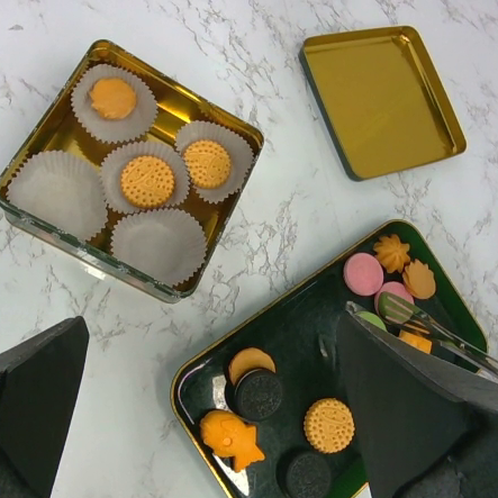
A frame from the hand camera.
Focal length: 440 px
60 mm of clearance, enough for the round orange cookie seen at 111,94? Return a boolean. True
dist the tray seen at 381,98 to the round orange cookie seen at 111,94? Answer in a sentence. The segment joining the tray seen at 381,98 and the round orange cookie seen at 111,94 has a length of 320 mm.
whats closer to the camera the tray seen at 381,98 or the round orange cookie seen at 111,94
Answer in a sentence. Of the tray seen at 381,98 and the round orange cookie seen at 111,94, the lower depth value goes to the round orange cookie.
